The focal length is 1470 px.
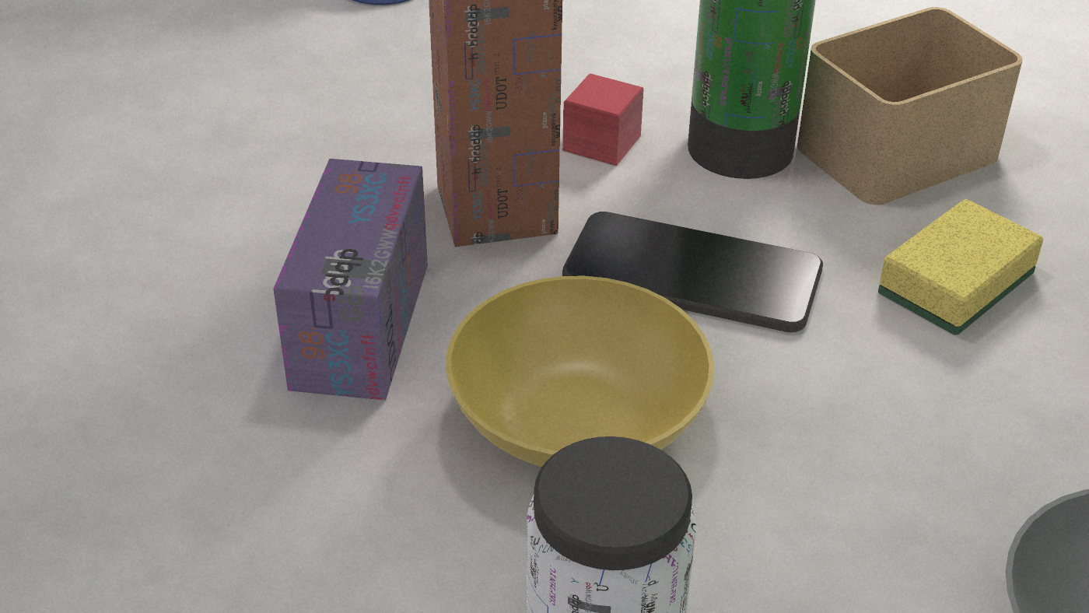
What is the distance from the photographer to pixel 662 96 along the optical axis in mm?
1108

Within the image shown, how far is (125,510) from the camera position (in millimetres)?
787

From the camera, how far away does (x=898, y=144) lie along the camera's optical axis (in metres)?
0.976

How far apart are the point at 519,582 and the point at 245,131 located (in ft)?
1.516

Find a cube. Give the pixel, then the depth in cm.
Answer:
(602, 119), 101.8 cm

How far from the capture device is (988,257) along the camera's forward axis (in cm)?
91.4

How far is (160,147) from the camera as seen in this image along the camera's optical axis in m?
1.051

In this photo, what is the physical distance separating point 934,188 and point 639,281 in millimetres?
241

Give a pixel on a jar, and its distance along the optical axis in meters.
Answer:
[610,530], 0.640 meters

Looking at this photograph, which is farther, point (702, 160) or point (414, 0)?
point (414, 0)

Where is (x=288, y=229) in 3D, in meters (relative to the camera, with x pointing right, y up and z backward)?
(-0.171, 0.051, -0.978)

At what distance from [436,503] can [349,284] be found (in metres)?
0.130

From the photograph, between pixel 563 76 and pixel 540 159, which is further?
pixel 563 76

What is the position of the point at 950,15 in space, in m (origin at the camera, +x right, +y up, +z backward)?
(0.289, 0.207, -1.047)

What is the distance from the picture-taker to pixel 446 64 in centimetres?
88.0

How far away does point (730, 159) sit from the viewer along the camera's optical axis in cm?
102.0

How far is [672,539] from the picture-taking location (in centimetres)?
64.3

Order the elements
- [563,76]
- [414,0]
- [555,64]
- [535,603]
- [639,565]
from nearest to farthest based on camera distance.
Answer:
[639,565], [535,603], [555,64], [563,76], [414,0]

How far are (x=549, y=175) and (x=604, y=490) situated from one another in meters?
0.331
